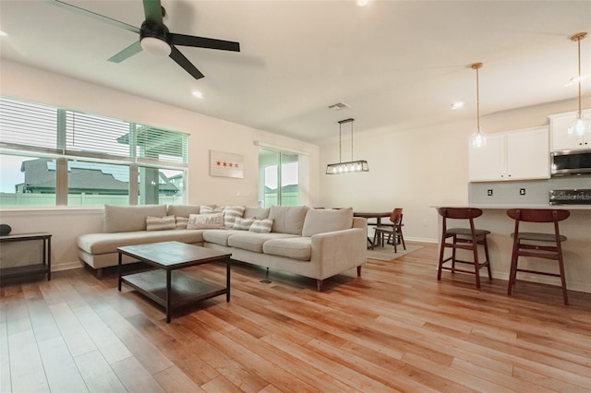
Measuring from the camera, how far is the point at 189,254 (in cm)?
258

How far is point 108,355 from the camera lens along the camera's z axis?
1641 mm

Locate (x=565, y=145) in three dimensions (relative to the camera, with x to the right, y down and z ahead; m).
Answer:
(4.47, -0.85, 4.26)

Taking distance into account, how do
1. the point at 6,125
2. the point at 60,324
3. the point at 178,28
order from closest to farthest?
the point at 60,324 → the point at 178,28 → the point at 6,125

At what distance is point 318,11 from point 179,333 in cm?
296

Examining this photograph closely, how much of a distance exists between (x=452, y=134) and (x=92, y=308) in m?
6.79

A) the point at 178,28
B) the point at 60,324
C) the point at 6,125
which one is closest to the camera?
the point at 60,324

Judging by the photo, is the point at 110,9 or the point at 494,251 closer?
the point at 110,9

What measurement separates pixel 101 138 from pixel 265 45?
3100mm

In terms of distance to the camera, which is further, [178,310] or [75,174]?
[75,174]

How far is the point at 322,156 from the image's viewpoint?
8109mm

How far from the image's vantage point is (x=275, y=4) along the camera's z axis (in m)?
2.27

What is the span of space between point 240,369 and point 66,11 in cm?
339

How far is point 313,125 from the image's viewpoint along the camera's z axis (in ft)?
19.7

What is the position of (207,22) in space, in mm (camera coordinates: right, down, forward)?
(-868, -1713, 2531)

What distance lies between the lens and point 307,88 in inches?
158

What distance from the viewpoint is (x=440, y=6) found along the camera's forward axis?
2.29m

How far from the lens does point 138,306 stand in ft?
7.91

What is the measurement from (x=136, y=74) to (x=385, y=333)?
170 inches

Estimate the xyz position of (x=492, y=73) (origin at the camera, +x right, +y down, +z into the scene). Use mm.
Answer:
(2693, -1684, 3514)

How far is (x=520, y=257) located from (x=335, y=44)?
3383 millimetres

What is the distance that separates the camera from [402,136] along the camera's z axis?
650cm
